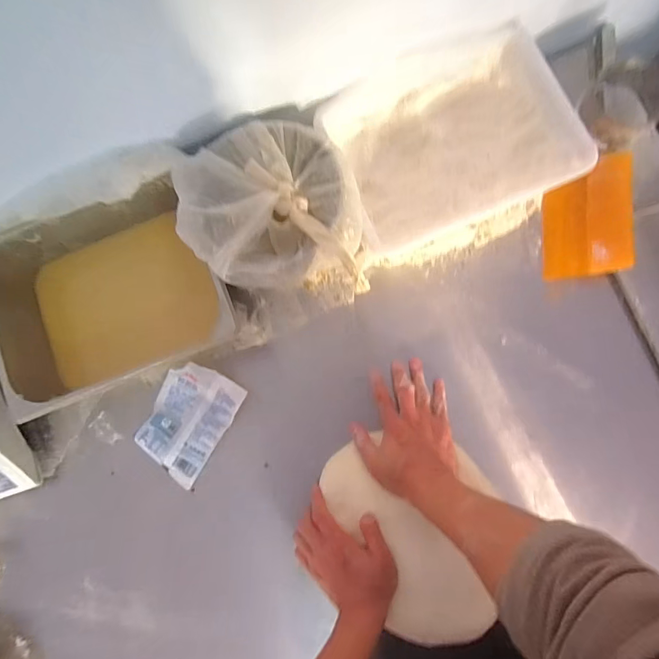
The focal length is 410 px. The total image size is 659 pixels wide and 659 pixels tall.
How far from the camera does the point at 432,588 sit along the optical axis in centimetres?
51.4

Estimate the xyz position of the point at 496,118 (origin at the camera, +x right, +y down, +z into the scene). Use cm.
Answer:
(24.4, -30.9, 60.6)

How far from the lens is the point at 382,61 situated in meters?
0.662

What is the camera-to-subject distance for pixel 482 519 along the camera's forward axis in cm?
38.9

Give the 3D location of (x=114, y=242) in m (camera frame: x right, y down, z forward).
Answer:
(-0.371, -0.151, 0.714)

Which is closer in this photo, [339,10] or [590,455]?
[590,455]

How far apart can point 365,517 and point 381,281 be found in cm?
33.4

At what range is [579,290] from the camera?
23.53 inches

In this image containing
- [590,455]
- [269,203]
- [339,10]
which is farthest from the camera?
[339,10]

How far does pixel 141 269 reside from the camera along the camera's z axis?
2.428 feet

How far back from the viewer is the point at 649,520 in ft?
1.844

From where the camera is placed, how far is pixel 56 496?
2.101ft

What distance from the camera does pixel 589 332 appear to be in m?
0.594

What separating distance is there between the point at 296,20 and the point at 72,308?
583 mm

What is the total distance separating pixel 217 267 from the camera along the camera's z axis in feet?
1.716

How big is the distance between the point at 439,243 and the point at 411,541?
419 mm

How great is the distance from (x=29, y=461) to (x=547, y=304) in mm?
784

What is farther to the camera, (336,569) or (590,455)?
(590,455)

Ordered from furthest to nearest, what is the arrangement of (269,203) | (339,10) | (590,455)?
1. (339,10)
2. (590,455)
3. (269,203)

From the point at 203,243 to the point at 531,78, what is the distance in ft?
1.651

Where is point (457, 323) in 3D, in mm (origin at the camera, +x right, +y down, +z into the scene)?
(191, -8, 616)

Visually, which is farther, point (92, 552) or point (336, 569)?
point (92, 552)

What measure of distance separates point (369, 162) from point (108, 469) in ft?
1.983
